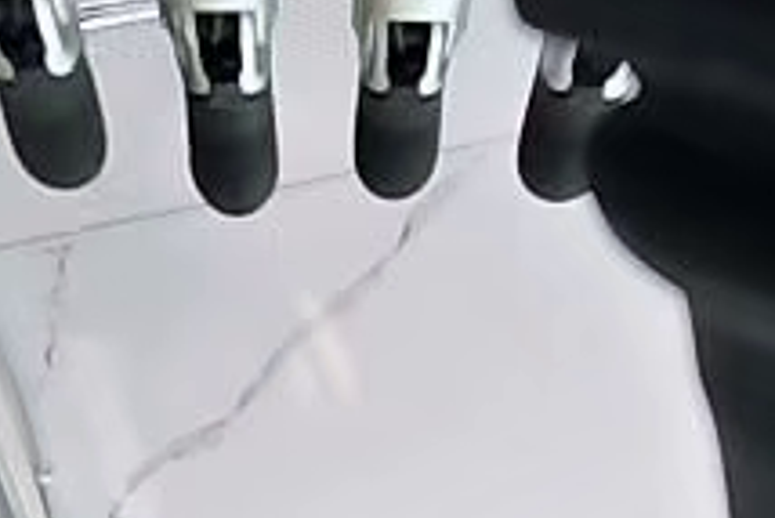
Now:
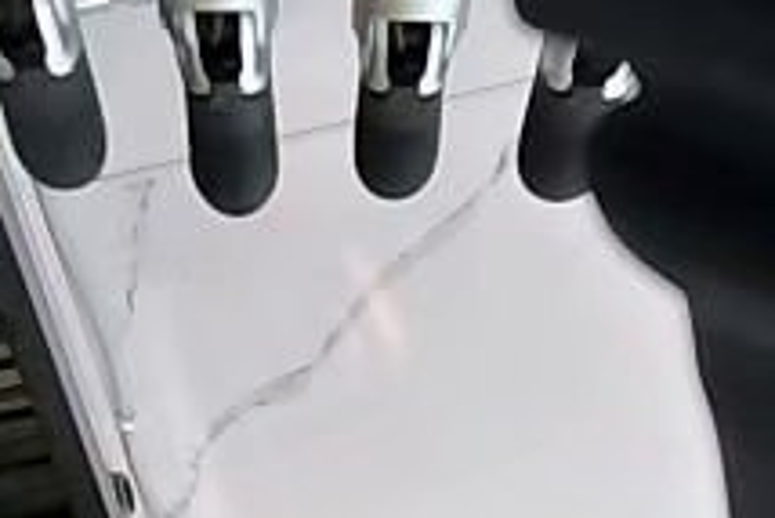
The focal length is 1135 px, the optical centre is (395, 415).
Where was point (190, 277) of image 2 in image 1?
[115, 331]
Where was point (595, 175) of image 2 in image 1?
on the gripper
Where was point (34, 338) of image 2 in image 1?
out of view
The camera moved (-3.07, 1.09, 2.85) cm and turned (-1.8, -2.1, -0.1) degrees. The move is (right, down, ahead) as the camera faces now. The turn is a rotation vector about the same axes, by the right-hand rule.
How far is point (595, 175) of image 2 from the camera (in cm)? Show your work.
Same point in image 1: it moves with the camera, so can't triangulate
Estimated depth ≈ 6.9 cm
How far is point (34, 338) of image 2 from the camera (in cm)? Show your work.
Same point in image 1: out of view, so can't triangulate
Estimated depth ≈ 52.0 cm
